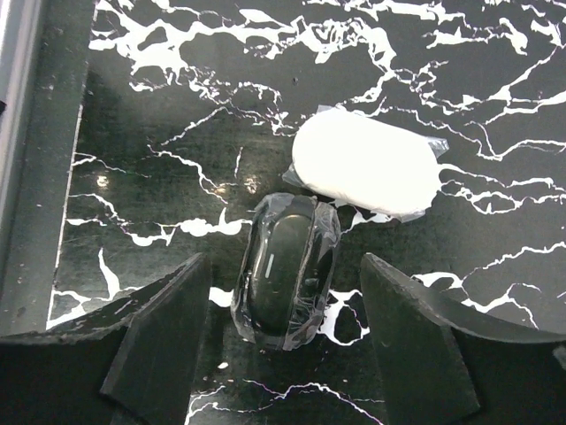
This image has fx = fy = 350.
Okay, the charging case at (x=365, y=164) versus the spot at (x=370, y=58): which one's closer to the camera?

the charging case at (x=365, y=164)

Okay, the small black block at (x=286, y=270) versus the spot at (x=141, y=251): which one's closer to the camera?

the small black block at (x=286, y=270)

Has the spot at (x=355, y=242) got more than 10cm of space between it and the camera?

yes

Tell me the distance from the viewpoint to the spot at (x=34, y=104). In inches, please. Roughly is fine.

7in

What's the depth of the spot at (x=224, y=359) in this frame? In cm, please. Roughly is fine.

16cm

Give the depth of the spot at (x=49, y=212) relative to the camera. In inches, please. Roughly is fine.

7in

